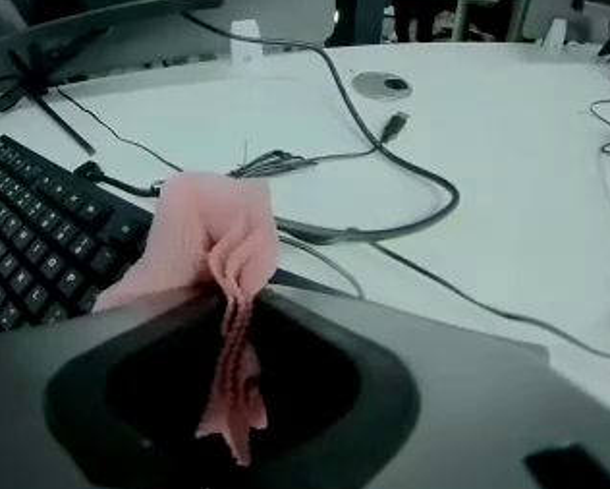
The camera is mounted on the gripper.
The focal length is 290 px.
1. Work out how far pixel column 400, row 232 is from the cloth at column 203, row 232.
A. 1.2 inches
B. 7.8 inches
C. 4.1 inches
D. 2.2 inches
C
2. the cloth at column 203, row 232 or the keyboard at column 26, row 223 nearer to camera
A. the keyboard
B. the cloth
B
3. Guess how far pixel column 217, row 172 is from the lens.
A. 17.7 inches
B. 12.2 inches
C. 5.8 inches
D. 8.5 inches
D
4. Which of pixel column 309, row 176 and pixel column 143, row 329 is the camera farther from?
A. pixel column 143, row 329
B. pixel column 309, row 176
B
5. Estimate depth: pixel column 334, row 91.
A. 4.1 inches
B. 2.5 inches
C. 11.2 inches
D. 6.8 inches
C
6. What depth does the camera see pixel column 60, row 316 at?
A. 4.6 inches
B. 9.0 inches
A
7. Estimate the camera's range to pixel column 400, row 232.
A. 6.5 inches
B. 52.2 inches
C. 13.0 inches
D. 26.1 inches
A
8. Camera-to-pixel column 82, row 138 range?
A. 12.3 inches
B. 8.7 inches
B
